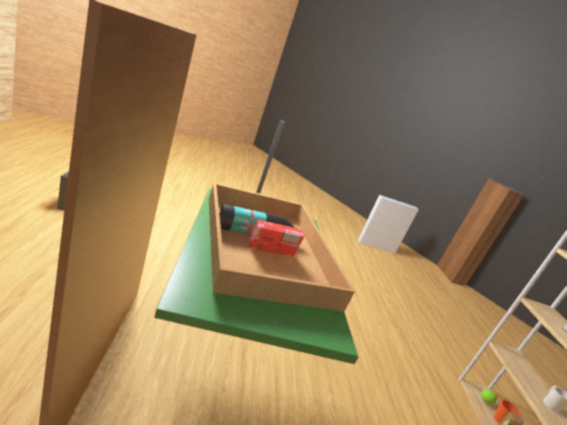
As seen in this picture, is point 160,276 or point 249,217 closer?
point 249,217

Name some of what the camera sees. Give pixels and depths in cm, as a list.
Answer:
- box (275,238): 118.4 cm

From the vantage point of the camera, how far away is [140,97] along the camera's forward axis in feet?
2.909

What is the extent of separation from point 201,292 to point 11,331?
98.8cm

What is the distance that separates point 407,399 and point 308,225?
3.513ft

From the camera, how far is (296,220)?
1.551 m

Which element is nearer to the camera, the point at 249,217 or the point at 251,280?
the point at 251,280

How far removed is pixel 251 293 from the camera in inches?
37.60

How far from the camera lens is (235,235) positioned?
1245 millimetres

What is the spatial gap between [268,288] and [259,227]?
0.247 m

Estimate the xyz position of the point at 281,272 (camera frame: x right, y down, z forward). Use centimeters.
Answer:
(-0.7, 19.0, 112.7)

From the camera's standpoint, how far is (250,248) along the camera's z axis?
3.918 feet

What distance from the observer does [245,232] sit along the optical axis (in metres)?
1.243

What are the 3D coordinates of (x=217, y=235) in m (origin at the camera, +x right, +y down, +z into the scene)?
(-0.196, 0.070, 1.050)

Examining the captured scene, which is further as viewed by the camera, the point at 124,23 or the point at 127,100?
the point at 127,100

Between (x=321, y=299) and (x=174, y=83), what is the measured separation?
863mm

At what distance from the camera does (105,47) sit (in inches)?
24.24

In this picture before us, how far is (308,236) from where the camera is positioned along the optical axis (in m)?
1.396
